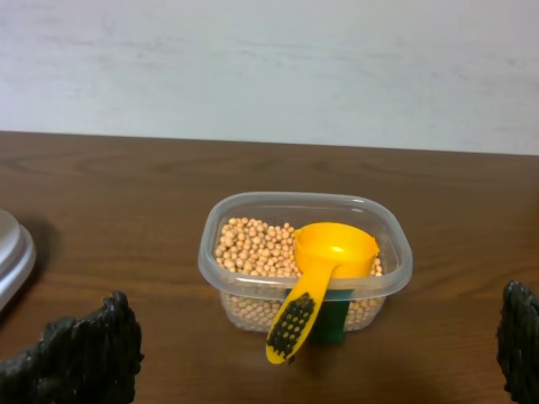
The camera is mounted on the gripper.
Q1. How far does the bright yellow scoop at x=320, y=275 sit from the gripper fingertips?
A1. approx. 15.0 centimetres

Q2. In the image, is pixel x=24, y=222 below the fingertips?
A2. no

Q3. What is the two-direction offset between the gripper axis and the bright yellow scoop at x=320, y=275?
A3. right: 0.6 centimetres, then down: 7.6 centimetres

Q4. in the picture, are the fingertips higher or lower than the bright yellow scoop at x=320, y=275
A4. lower

